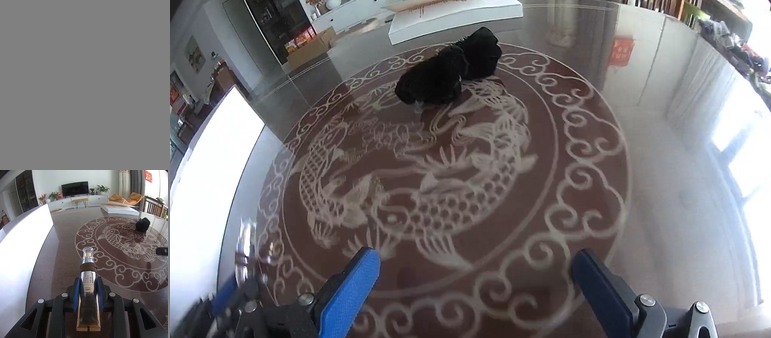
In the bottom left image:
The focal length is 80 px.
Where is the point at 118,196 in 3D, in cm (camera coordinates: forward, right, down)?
(151.5, 86.1, -148.8)

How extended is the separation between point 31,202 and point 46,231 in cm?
313.6

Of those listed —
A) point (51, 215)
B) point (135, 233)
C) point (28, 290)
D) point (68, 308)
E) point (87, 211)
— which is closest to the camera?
point (68, 308)

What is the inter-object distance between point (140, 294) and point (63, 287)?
0.135 metres

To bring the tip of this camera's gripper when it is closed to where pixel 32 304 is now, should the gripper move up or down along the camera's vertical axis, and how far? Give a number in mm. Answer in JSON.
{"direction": "down", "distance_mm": 45}

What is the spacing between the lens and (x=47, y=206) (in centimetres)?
24.1

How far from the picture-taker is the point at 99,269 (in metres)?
0.143

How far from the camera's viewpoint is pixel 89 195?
2.158m

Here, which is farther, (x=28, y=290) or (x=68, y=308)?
(x=28, y=290)

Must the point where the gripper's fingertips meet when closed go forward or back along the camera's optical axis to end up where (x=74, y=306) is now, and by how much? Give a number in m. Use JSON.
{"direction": "back", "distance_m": 0.063}

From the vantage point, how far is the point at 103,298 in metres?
0.068

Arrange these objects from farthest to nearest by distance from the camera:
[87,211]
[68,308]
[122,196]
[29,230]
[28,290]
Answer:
[122,196] > [87,211] > [29,230] > [28,290] > [68,308]

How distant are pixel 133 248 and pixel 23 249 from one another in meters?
0.250

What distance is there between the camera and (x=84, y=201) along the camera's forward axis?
84.67 inches

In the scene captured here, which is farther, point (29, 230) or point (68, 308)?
point (29, 230)

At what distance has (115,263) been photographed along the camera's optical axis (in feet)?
0.484

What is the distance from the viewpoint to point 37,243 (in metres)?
0.184

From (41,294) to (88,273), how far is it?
0.097 m

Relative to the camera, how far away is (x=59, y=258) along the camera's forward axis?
173 millimetres

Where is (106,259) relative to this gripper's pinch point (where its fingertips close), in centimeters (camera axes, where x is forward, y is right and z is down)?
(3.1, 4.2, -3.5)

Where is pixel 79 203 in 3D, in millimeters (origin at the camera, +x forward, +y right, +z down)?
(2214, -154, -1633)

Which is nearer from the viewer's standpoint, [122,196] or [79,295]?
[79,295]

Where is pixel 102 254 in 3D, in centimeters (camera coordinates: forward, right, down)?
(16.8, 4.0, 0.0)

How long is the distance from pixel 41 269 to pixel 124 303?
16.5 cm

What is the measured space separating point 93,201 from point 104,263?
2.716 m

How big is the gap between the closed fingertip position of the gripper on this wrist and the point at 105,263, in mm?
50

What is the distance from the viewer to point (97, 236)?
214 mm
